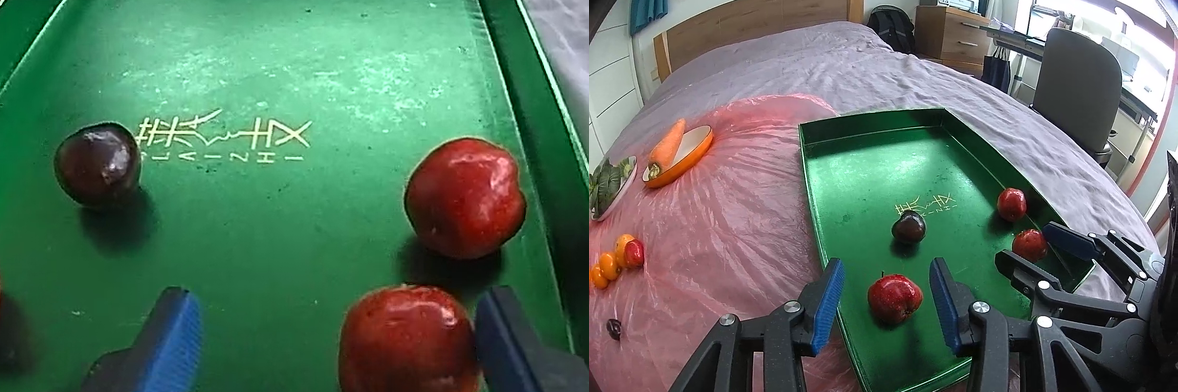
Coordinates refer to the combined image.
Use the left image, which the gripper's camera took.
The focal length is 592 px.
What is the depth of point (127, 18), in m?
0.265
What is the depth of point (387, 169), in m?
0.194
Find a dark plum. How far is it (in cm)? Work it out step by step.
Location: (98, 165)
Endpoints: (97, 123), (97, 211)
Size in pixels = 211 - 123 = 88 px
True size ~ 2.7 cm
Depth = focal length * true size / size in pixels = 592 * 2.7 / 88 = 18.2 cm
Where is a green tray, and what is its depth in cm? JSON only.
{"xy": [279, 19], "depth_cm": 26.1}
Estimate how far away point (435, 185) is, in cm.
15.8
